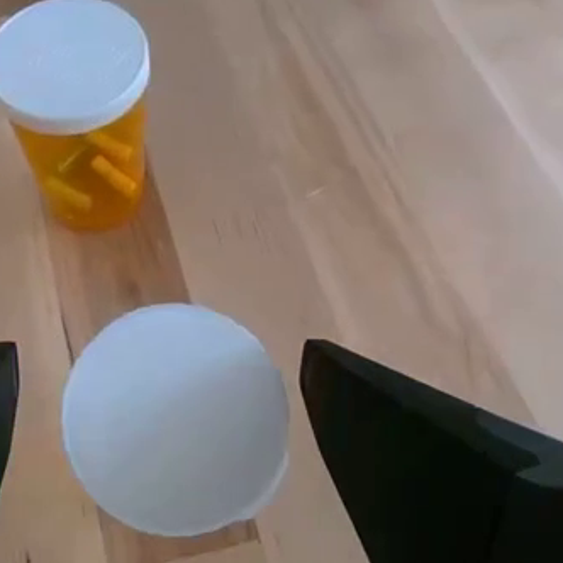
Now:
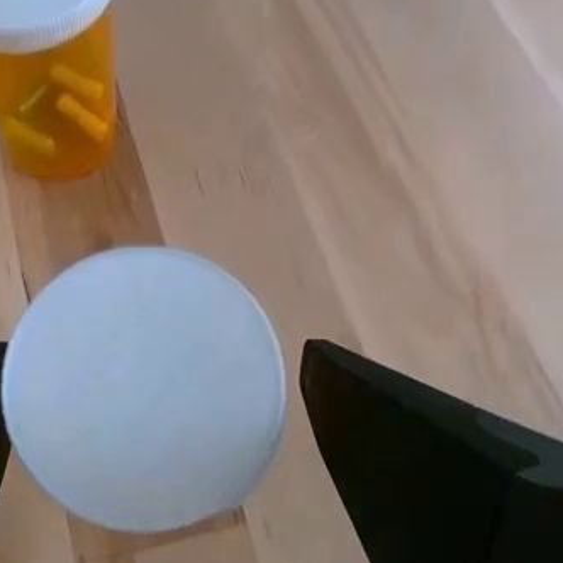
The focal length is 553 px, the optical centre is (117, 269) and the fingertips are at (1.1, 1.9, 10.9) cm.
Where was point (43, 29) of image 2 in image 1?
[90, 118]
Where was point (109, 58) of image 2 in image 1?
[140, 128]
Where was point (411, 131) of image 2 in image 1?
[408, 192]
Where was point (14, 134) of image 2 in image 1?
[55, 192]
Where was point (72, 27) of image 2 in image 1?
[113, 115]
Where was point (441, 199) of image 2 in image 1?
[435, 253]
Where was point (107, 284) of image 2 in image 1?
[140, 336]
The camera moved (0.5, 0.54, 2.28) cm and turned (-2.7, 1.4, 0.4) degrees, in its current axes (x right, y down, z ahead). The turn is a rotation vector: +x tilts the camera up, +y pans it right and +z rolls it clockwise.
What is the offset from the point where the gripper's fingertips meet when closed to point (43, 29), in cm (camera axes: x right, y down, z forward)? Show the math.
Same point in image 1: (90, 118)
Lens distortion: small
With the camera's turn undone = (90, 118) rotated by (2.7, -1.4, -0.4) degrees = (75, 90)
Disparity in y = 90 - 29 = 61 px
Pixels from centre = 90 - 269 = -179 px
Depth = (focal length × move down - pixels from centre × move ahead) / disparity = (553 × 0.54 - (-179) × 2.28) / 61 = (298.62 - (-408.12)) / 61 = 706.74 / 61 = 11.6 cm
Right of the camera = (x - centre x) × depth / focal length = (43 - 117) × 11.6 / 553 = -1.6 cm
Down from the camera = (y - centre y) × depth / focal length = (29 - 269) × 11.6 / 553 = -5.0 cm
Offset = (right, down, depth) - fingertips = (-1.6, -5.0, 11.6) - (1.1, 1.9, 10.9) = (-2.7, -6.9, 0.7) cm
Between the fingers? no
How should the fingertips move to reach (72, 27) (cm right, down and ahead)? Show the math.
Same point in image 1: (113, 115)
Lens distortion: small
With the camera's turn undone = (113, 115) rotated by (2.7, -1.4, -0.4) degrees = (98, 87)
Disparity in y = 87 - 27 = 60 px
Pixels from centre = 87 - 269 = -182 px
Depth = (focal length × move down - pixels from centre × move ahead) / disparity = (553 × 0.54 - (-182) × 2.28) / 60 = (298.62 - (-414.96)) / 60 = 713.58 / 60 = 11.9 cm
Right of the camera = (x - centre x) × depth / focal length = (72 - 117) × 11.9 / 553 = -1.0 cm
Down from the camera = (y - centre y) × depth / focal length = (27 - 269) × 11.9 / 553 = -5.2 cm
Offset = (right, down, depth) - fingertips = (-1.0, -5.2, 11.9) - (1.1, 1.9, 10.9) = (-2.1, -7.1, 1.0) cm
Between the fingers? no
